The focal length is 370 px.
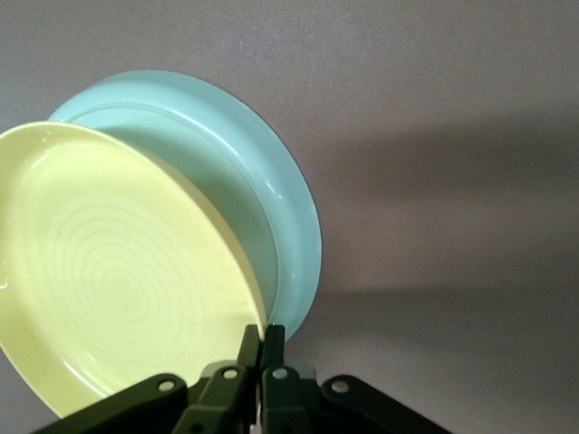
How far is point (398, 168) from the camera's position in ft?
0.540

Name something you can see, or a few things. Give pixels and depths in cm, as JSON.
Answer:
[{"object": "green plate", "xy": [261, 196], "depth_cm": 17.6}, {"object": "yellow plate", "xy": [110, 271], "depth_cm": 20.0}]

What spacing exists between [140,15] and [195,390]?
171 millimetres

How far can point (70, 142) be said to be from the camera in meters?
0.176

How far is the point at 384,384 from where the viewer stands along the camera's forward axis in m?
0.200

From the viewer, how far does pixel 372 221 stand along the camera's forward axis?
0.175m

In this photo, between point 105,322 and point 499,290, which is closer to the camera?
point 499,290

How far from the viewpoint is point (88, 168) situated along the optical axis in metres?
0.179

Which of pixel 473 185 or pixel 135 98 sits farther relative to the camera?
pixel 135 98

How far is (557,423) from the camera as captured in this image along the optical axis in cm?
18.0

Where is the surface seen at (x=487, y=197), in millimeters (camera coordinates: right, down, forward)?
(87, -9, 158)

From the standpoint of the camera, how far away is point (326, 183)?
17.6 cm

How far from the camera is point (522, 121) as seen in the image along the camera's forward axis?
0.146 m

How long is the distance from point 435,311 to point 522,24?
0.422 ft

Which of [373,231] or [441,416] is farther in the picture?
[441,416]

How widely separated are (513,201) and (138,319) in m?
0.198

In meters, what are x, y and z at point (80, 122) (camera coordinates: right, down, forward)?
(-0.110, -0.050, 0.192)

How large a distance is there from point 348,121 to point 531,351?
0.461ft
